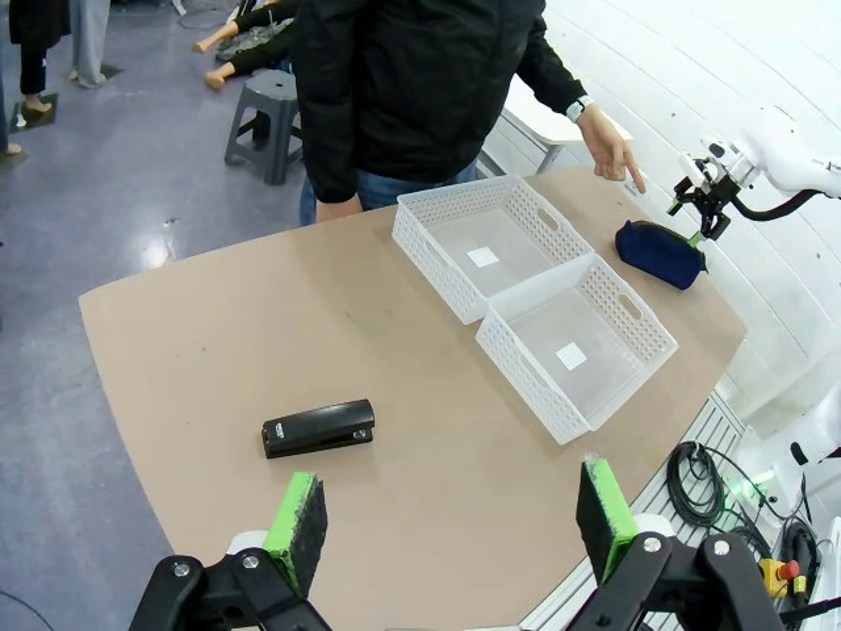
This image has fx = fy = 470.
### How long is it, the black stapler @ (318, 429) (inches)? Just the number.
4.6

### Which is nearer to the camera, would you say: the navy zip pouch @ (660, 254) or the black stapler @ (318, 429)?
black stapler

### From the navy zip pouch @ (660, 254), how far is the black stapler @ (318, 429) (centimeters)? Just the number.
77.2

